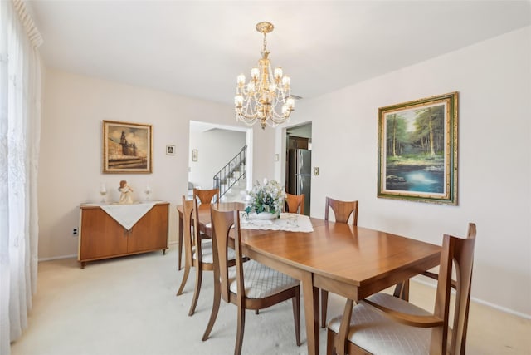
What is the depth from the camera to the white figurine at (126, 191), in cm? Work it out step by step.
Opposite edges: (125, 180), (125, 203)
Physical size across the line of sight ≈ 32.0 cm
Size in pixels = 203 − 180 = 23 px
Focal length ≈ 260 px
Distance = focal length × physical size ÷ size in pixels = 260 × 32.0 ÷ 23 = 361.7 cm
